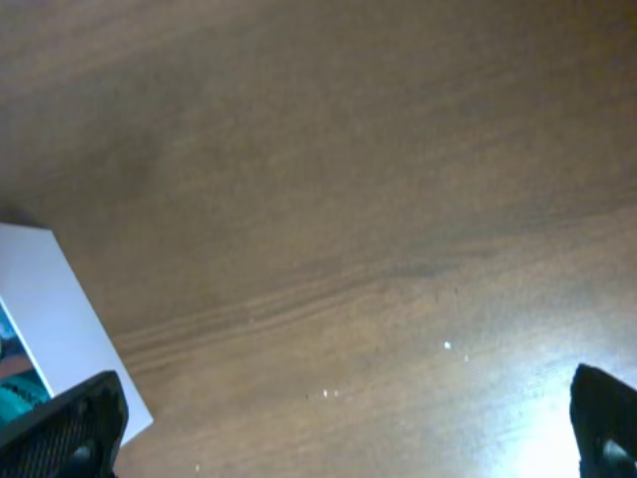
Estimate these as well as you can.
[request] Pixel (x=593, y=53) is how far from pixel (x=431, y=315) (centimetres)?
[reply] Approx. 26.6 cm.
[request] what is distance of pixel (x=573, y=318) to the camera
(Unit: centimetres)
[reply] Approx. 34.7 cm.
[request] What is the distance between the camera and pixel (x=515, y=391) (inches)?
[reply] Approx. 13.6 in.
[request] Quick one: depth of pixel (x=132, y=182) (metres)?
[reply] Approx. 0.382 m.
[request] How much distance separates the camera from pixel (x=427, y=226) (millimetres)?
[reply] Approx. 361 mm.
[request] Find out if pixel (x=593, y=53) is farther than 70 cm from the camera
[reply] No.
